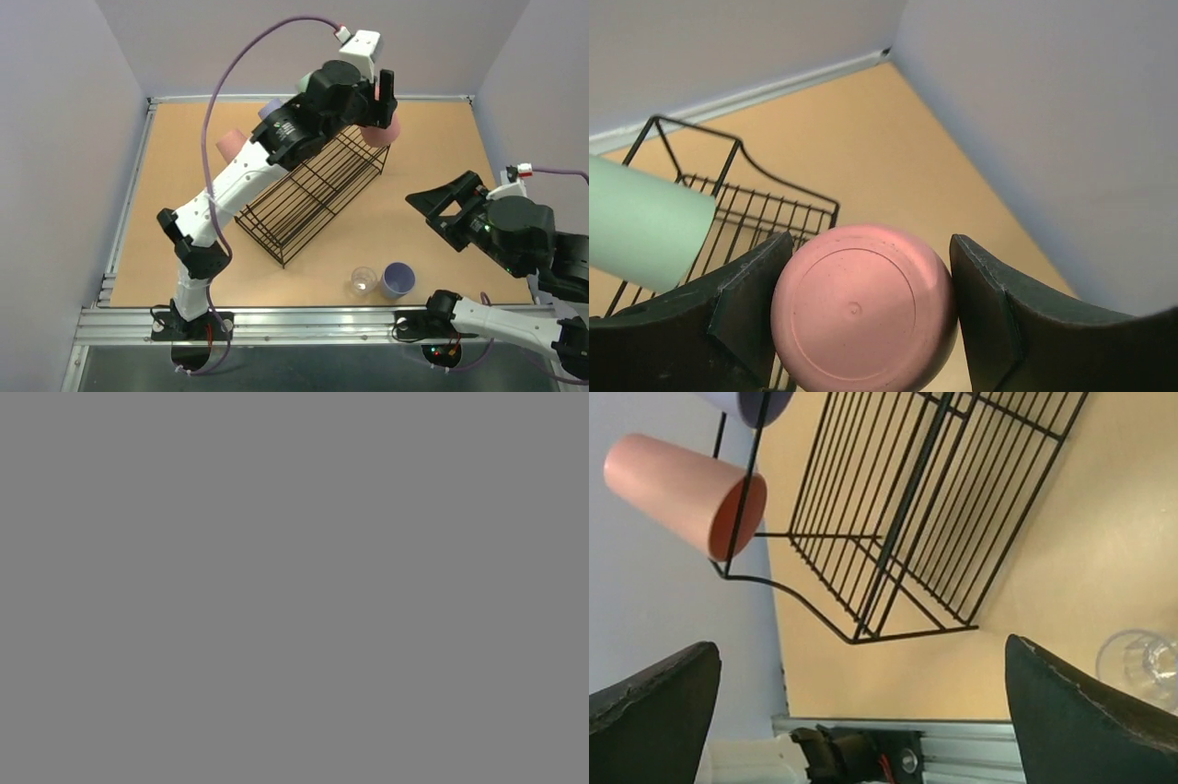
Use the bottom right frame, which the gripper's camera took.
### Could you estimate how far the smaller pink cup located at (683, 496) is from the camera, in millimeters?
431

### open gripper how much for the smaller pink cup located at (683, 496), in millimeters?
69

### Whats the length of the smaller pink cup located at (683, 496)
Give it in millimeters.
139

